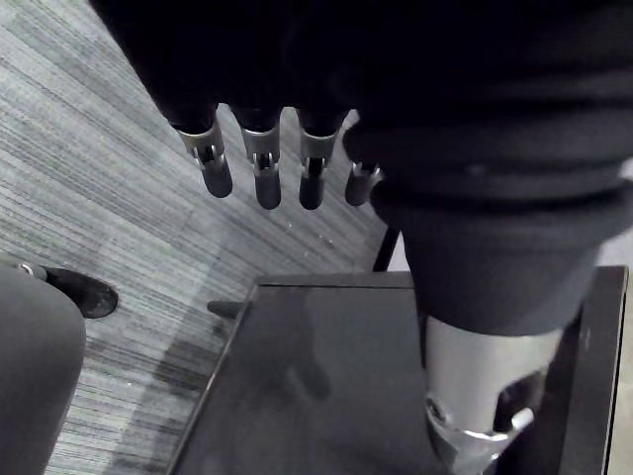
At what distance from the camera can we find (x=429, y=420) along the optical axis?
0.286 feet

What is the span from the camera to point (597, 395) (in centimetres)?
12.9

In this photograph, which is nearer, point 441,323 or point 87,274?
point 441,323

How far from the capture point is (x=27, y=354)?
15.8 centimetres

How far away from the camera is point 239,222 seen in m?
0.648

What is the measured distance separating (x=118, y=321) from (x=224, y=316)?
0.181m

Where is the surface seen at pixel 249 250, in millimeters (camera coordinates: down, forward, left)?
(9, 660, 167)

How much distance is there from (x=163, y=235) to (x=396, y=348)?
0.507 metres

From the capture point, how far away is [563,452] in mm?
128

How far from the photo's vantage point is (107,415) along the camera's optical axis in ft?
1.665

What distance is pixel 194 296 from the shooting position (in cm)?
59.3

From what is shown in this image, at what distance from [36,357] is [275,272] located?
0.532 meters

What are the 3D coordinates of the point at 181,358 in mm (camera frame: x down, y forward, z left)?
(215, 577, 278)

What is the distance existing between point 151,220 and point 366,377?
19.94 inches

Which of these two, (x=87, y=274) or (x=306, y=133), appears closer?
(x=306, y=133)

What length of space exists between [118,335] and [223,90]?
59.5 centimetres

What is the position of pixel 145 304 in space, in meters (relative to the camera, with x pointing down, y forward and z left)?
(0.105, 0.547, 0.328)

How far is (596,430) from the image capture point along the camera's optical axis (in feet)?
0.405

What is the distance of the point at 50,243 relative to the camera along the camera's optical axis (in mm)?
481

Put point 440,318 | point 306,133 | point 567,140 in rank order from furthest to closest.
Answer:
point 306,133, point 440,318, point 567,140

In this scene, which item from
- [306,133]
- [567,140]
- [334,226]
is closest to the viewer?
[567,140]

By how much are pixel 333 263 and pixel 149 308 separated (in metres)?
0.427

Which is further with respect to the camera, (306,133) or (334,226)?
(334,226)
